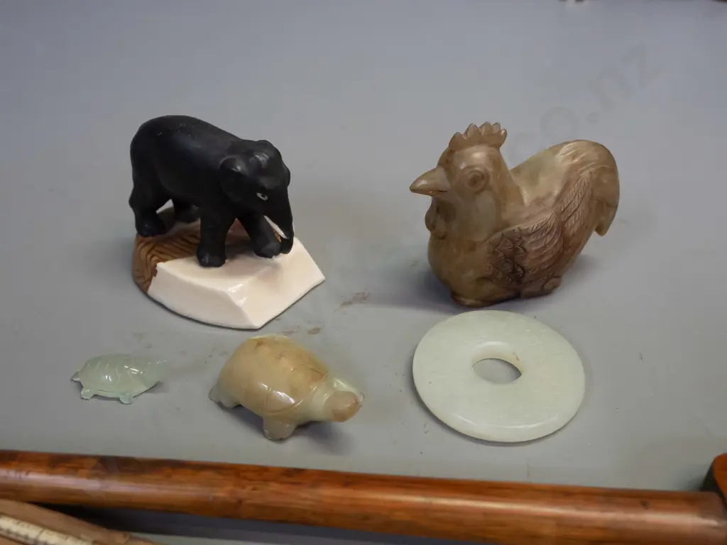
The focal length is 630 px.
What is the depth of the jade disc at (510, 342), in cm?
30.0
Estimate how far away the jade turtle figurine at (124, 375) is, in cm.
30.4
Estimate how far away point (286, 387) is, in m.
0.23
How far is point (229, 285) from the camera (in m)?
0.36
